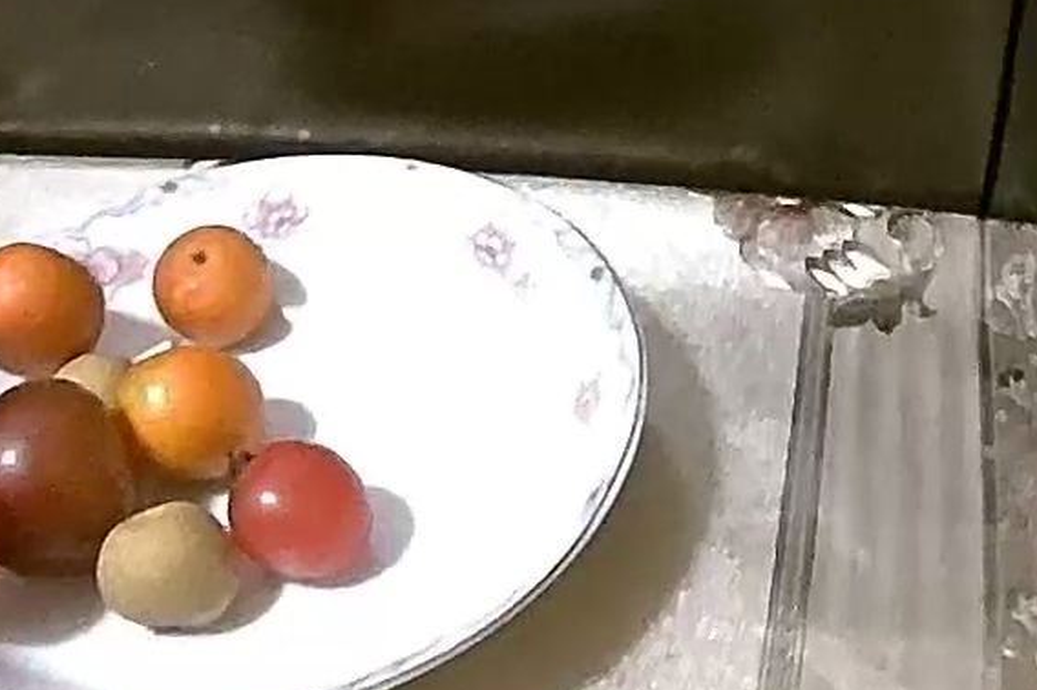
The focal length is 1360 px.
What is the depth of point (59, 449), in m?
0.267
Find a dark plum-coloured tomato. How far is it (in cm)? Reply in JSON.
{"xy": [50, 453], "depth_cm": 26.6}
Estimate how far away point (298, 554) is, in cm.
27.0
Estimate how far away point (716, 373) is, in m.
0.324
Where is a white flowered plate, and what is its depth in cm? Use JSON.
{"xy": [513, 298], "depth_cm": 32.1}
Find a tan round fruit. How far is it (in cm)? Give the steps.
Pixel: (165, 564)
Edge pixels: (169, 502), (169, 630)
Apparent span = 630 - 502 = 128 px
Physical span ≈ 2.6 cm
Depth = focal length · physical span / apparent span = 1360 · 2.6 / 128 = 27.6 cm
